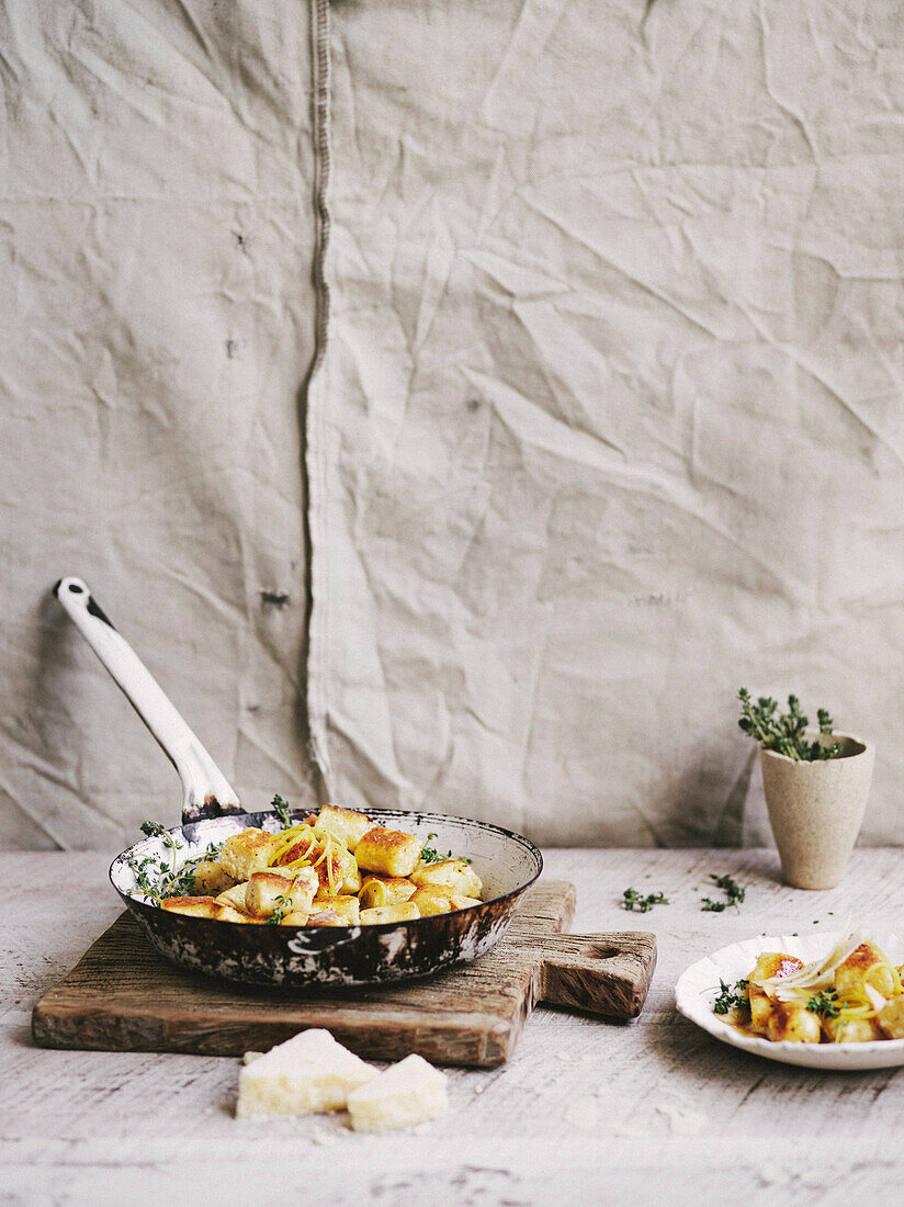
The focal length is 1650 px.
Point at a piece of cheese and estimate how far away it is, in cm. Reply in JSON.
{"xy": [301, 1078], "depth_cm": 84.1}
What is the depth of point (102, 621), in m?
1.184
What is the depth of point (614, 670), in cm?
122.6
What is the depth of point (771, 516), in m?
1.207
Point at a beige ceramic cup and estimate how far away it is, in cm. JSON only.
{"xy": [817, 809], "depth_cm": 112.3}
